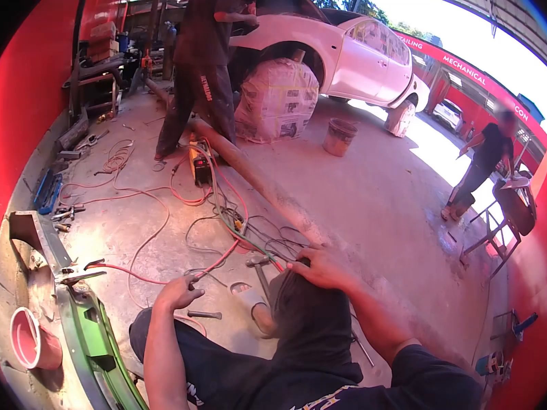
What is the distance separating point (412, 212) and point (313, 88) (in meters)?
1.49

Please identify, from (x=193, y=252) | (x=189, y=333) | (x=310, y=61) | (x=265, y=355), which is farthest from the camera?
(x=310, y=61)

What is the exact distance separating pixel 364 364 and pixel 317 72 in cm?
233.0

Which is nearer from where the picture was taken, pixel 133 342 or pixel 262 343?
pixel 133 342

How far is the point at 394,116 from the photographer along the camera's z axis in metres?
2.96

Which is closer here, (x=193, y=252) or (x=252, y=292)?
(x=252, y=292)

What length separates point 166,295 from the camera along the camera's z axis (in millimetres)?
391

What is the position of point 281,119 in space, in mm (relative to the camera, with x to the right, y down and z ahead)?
(67, -778, 1782)

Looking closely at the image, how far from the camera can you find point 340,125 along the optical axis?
192.1cm

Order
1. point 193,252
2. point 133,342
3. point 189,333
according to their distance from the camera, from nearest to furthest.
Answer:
point 133,342 → point 189,333 → point 193,252

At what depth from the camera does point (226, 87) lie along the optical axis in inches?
46.04

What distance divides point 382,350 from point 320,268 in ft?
0.81

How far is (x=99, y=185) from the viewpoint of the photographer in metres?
1.10

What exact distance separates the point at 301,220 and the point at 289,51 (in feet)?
4.69

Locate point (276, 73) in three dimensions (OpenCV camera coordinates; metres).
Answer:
(0.018, -1.041, 1.410)

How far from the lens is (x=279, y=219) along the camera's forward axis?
127.2 cm

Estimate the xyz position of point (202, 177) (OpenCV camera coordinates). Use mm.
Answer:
(-444, -172, 1259)

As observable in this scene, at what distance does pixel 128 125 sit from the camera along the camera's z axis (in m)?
1.75

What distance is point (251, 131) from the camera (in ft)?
5.87

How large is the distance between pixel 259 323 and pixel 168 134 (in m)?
1.36

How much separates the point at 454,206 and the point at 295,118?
2.12 m

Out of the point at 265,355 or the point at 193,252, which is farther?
the point at 193,252

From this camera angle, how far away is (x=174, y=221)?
1.08m
